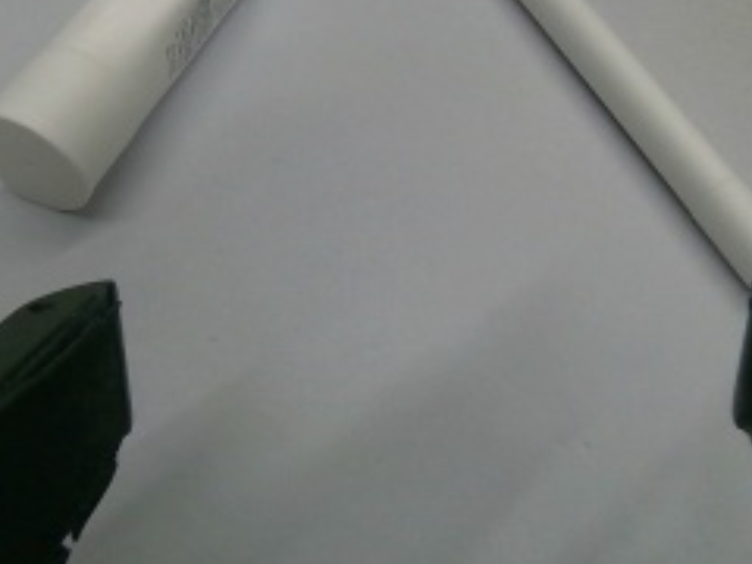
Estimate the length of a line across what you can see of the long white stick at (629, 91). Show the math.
Actual span ≈ 1.3 cm
Edge pixels: (608, 111), (650, 74)
Span in pixels = √((650 - 608)² + (111 - 74)²) = 56 px
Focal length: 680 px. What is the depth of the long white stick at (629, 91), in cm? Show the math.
Distance = focal length · actual span / span in pixels = 680 · 1.3 / 56 = 15.8 cm
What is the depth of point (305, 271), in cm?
14.0
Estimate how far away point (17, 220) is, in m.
0.140
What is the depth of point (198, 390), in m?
0.124
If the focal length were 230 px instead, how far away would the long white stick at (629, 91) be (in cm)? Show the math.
Distance = focal length · actual span / span in pixels = 230 · 1.3 / 56 = 5.3 cm
